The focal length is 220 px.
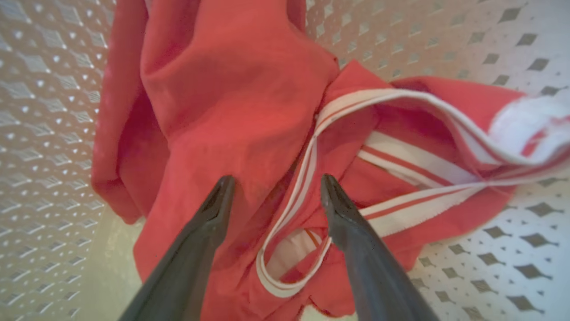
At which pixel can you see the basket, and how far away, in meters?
(44, 133), 0.090 meters

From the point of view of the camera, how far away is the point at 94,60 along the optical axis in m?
0.10

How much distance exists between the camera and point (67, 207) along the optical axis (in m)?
0.11

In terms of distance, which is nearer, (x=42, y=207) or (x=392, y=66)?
(x=42, y=207)

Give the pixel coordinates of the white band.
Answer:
(310,165)

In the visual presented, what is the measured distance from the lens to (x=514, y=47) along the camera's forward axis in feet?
0.29

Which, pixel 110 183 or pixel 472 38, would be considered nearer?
pixel 472 38

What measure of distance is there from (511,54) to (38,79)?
0.651 feet

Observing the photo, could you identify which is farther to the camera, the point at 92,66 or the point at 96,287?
the point at 96,287

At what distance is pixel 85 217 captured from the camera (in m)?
0.12

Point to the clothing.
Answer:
[231, 102]

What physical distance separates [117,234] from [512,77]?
0.25 m

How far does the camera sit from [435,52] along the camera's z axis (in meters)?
0.12

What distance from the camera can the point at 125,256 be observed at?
151 mm

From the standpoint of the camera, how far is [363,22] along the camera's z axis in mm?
124

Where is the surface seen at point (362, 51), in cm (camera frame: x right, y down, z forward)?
(5.0, -6.5, 13.7)

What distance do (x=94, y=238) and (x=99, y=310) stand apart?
0.164ft

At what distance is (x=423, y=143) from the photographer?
0.11 m

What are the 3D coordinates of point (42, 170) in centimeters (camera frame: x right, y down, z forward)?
(-10.9, 0.8, 9.4)

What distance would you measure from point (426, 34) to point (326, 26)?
5.6cm
